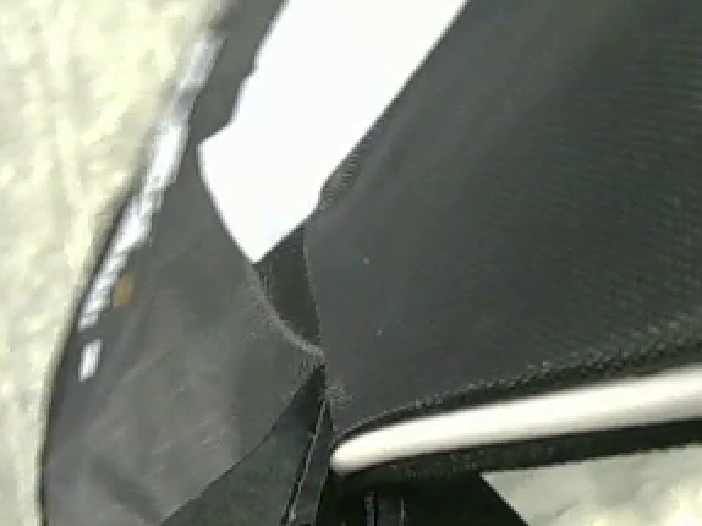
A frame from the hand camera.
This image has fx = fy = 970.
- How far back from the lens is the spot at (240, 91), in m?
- About 0.267 m
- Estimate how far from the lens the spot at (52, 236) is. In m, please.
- About 0.399 m
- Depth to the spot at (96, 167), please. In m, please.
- About 0.354 m
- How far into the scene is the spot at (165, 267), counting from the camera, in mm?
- About 315 mm
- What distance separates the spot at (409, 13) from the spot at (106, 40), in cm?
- About 15.4 cm
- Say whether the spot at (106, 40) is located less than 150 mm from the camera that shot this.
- No
